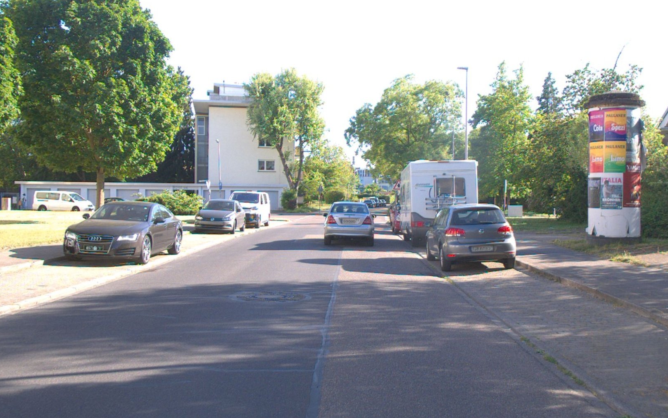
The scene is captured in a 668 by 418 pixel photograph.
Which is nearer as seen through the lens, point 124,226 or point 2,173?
point 124,226

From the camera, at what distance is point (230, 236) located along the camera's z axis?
27234 millimetres

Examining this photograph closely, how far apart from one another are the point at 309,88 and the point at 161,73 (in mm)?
45154

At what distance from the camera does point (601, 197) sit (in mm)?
18460

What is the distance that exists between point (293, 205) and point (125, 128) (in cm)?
4137

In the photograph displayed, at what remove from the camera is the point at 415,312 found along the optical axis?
941 cm

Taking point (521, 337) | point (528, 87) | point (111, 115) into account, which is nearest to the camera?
point (521, 337)

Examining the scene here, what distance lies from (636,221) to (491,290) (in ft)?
28.1

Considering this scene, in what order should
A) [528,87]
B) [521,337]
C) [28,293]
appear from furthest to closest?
[528,87], [28,293], [521,337]

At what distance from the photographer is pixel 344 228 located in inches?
839

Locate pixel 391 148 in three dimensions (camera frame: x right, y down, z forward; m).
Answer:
(6.03, -6.07, 70.40)

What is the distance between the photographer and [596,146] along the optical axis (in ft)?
62.1

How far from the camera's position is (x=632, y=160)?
1849cm

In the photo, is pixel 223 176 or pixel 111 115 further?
pixel 223 176

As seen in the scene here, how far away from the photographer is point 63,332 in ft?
26.5

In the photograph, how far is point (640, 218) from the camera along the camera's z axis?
72.3 feet

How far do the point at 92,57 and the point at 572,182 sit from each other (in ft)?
86.6

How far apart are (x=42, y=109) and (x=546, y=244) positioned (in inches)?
898

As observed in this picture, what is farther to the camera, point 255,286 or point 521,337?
point 255,286

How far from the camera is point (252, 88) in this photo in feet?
241

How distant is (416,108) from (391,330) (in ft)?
202

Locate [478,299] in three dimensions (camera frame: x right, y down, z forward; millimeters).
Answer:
(2427, 1448, 11203)

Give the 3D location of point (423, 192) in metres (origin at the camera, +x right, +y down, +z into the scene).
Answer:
(2.92, -0.53, 21.72)
